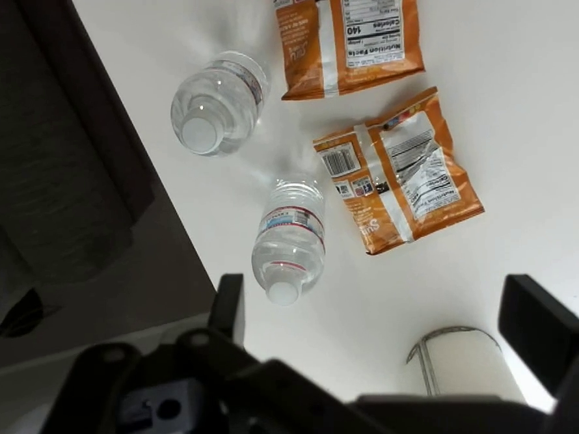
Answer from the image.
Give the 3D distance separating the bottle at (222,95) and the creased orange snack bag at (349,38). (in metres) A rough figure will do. 0.17 metres
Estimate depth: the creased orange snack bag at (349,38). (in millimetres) 434 millimetres
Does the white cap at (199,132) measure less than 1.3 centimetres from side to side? no
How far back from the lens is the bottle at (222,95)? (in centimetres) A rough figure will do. 32 centimetres
